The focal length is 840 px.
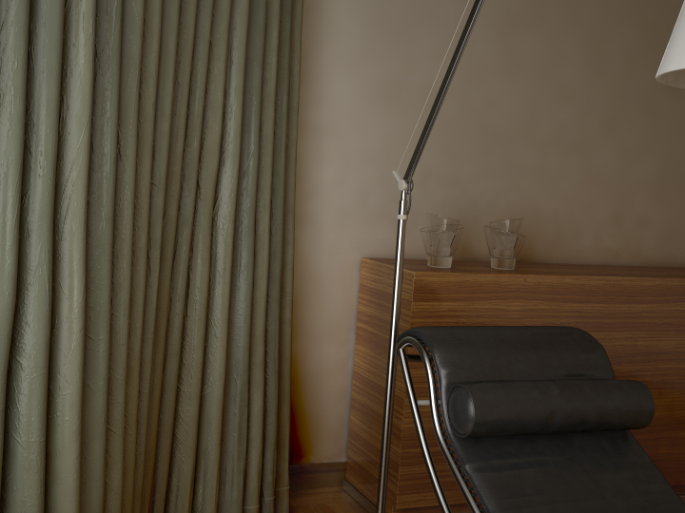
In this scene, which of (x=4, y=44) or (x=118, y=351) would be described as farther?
(x=118, y=351)

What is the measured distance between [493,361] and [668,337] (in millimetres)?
1326

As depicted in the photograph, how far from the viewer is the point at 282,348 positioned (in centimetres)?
287

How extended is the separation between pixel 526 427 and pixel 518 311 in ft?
3.03

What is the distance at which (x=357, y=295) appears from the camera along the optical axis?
10.6 ft

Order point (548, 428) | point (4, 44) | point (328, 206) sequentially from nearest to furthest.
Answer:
point (4, 44) → point (548, 428) → point (328, 206)

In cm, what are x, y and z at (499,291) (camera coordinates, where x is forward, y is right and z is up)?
(297, 55, -12)

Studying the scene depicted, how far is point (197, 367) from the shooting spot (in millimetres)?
2462

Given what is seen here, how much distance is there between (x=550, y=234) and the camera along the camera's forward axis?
141 inches

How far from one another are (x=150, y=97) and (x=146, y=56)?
10 centimetres

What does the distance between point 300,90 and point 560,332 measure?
1.28 m

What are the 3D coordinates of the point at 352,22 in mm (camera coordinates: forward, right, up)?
(3106, 37, 874)

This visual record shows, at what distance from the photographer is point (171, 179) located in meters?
2.22

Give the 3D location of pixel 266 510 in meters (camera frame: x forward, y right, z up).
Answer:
(2.81, -0.25, -0.84)

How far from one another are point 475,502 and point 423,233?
3.84 ft

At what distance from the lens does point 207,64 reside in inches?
90.5

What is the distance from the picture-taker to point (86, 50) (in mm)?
1732

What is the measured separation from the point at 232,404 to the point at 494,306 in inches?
38.4

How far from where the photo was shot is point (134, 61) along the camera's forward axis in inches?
75.6

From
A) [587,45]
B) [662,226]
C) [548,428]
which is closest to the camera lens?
[548,428]

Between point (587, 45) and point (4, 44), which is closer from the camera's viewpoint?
point (4, 44)

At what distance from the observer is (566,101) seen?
139 inches
